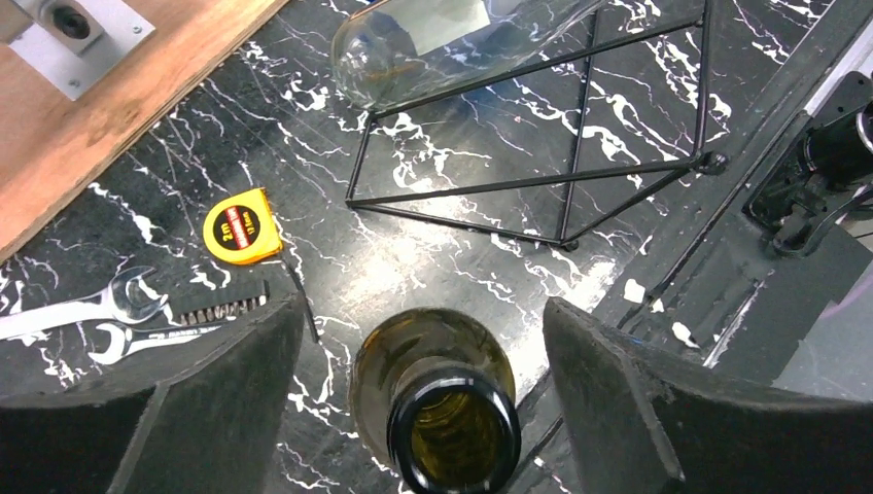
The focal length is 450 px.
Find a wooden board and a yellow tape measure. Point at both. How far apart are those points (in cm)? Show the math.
Wooden board: at (65, 136), depth: about 39.0 cm
Yellow tape measure: at (241, 234), depth: about 36.9 cm
Gap in the image plane: about 18.8 cm
Depth gap = 39.0 - 36.9 = 2.1 cm
Distance = sqrt(gap in the image plane^2 + depth gap^2) = sqrt(18.8^2 + 2.1^2) = 18.9 cm
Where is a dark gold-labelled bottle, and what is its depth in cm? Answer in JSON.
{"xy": [431, 393], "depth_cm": 9.2}
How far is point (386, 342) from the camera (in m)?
0.191
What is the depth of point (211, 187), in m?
0.398
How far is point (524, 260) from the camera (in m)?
0.395
